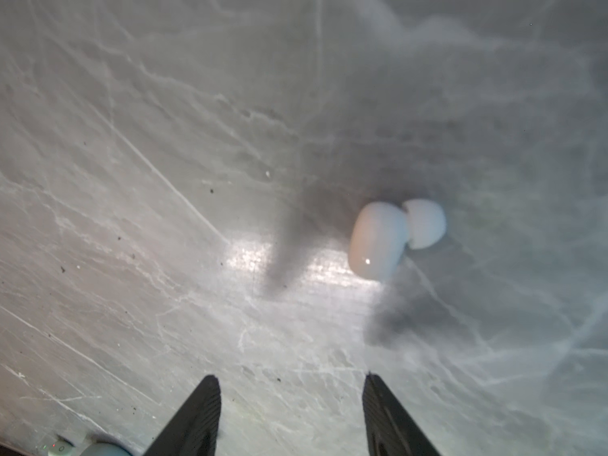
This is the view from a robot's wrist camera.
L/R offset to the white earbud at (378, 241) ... Right: 0.025 metres
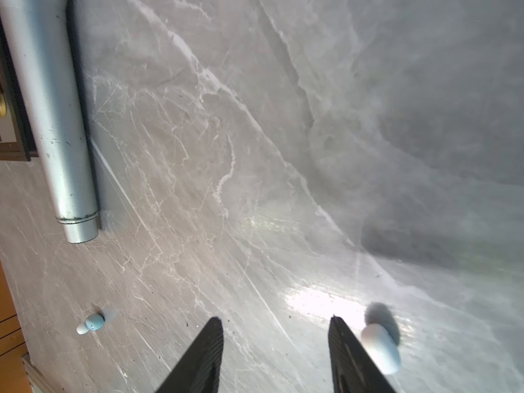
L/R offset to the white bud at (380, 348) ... Right: 0.053 metres
